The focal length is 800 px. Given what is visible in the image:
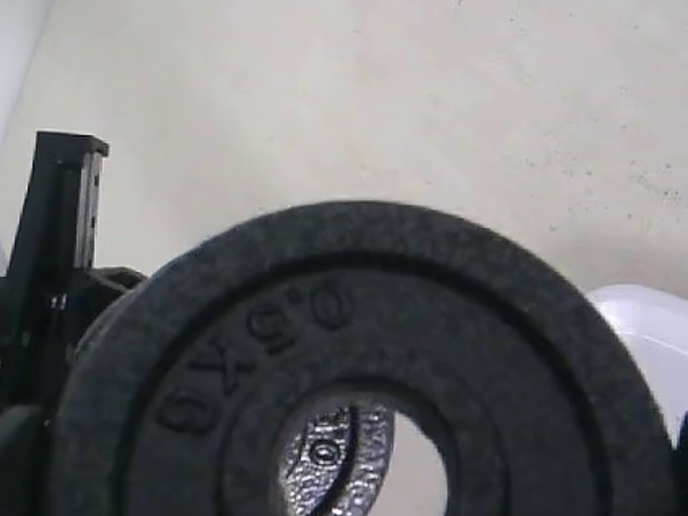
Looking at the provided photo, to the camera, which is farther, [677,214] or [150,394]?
[677,214]

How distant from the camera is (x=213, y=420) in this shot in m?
0.097

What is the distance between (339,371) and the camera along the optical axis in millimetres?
99

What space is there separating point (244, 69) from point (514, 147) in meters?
0.222

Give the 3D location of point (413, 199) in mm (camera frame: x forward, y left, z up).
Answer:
(372, -33, 27)

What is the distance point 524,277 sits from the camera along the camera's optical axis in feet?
0.336

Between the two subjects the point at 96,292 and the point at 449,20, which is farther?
the point at 449,20

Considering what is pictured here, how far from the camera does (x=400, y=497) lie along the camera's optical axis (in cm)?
35.9

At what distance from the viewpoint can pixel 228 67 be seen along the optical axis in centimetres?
50.8

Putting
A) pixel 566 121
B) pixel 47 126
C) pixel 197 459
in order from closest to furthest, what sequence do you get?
pixel 197 459
pixel 566 121
pixel 47 126

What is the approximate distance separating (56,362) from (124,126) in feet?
1.169

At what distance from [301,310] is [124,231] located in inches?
20.42

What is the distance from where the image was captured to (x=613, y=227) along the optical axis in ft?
0.953

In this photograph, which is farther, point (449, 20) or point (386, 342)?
point (449, 20)

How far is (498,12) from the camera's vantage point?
0.342 m

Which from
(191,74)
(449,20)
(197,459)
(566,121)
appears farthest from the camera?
(191,74)

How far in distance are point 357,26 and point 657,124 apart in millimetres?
184

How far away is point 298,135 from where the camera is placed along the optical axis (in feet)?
1.459

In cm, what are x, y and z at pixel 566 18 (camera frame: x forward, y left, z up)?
(31.5, -8.8, 9.5)

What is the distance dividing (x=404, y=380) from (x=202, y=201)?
43.2 cm

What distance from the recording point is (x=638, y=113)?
288mm

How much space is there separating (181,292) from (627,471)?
0.059 m

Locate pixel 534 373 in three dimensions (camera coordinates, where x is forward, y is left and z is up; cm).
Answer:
(10.0, -2.4, -1.4)
